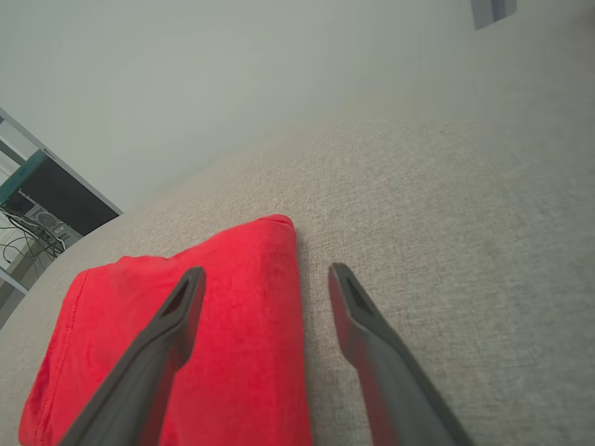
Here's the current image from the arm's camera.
Input: In this picture, how far from the camera is point (x=181, y=321)?
Output: 7.7 cm
Input: Point (x=382, y=214) — depth?
Output: 19.1 cm
Input: How far off is point (x=165, y=270) from point (x=181, y=321)?
Output: 14.1 cm
Input: Say how much deeper point (x=165, y=270) sits than point (x=202, y=346).
Output: 7.1 cm
Input: What is the distance between the camera and point (x=511, y=188)?
Output: 16.5 cm
Input: is the camera less than 320 cm away from point (x=52, y=212)
Output: Yes
Input: How far away does point (x=49, y=159) sit from the point where this was shot?
Output: 147.1 cm
